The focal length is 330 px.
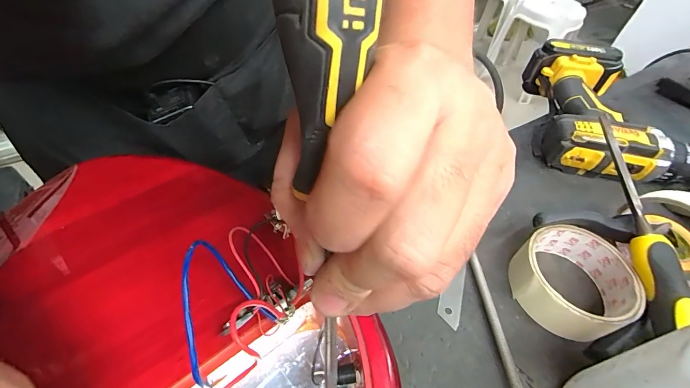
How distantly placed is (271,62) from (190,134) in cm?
12.4

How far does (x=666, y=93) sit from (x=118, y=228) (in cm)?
73.8

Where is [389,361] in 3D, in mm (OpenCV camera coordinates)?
(26, 97, 194)

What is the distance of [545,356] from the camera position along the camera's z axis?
0.26 m

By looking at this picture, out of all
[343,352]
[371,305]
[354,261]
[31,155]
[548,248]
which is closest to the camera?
[354,261]

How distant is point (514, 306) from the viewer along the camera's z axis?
282 mm

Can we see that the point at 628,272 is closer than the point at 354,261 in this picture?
No

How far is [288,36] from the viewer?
9.7 cm

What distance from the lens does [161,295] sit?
0.21 metres

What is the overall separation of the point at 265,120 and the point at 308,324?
0.868ft

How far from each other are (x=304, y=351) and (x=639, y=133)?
408 mm

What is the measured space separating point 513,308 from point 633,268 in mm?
100

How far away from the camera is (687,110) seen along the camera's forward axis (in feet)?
1.64

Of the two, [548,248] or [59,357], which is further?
[548,248]

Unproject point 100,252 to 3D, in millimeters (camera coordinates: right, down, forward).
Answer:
(-164, 39, 224)

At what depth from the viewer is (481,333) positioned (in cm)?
26.3

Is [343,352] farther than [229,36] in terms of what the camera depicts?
No

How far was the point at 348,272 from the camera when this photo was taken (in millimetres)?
110

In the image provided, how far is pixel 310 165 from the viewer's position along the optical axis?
0.372 ft

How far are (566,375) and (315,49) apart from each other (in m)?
0.29

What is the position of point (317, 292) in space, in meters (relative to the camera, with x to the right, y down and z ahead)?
(-0.010, 0.037, 0.127)

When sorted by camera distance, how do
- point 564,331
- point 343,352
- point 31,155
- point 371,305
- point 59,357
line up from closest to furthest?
point 371,305 → point 59,357 → point 343,352 → point 564,331 → point 31,155

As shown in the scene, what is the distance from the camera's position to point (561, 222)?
29.0 centimetres
